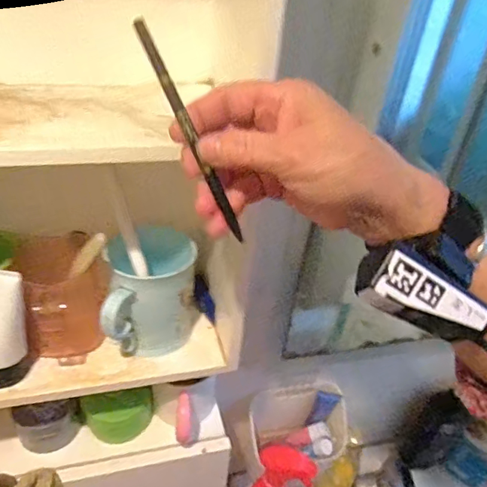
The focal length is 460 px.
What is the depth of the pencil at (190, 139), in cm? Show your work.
Edge pixels: (135, 18), (241, 243)
Real size across the view ≈ 14.2 cm
Size in the image = √((241 − 135)² + (243 − 18)²) = 249 px
Depth = focal length × real size / size in the image = 460 × 14.2 / 249 = 26.2 cm
